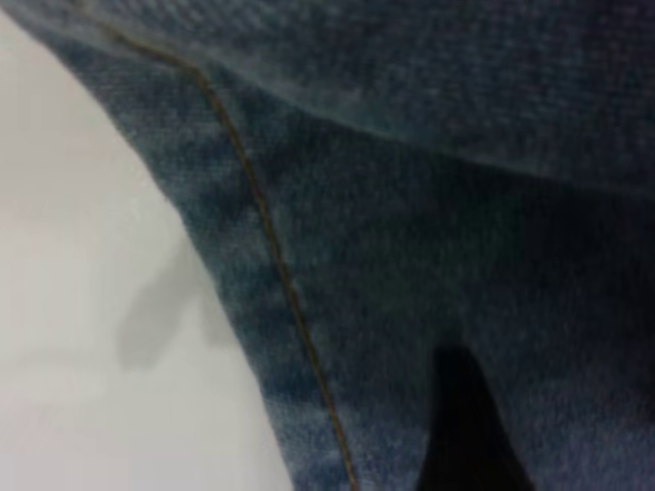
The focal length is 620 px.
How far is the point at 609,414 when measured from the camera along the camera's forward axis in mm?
129

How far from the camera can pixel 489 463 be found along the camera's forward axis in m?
0.086

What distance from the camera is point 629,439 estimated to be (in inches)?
4.95

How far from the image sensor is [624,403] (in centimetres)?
12.7

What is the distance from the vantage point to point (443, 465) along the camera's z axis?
86 millimetres

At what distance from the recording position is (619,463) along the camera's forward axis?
0.129 meters

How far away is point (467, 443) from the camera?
0.092m
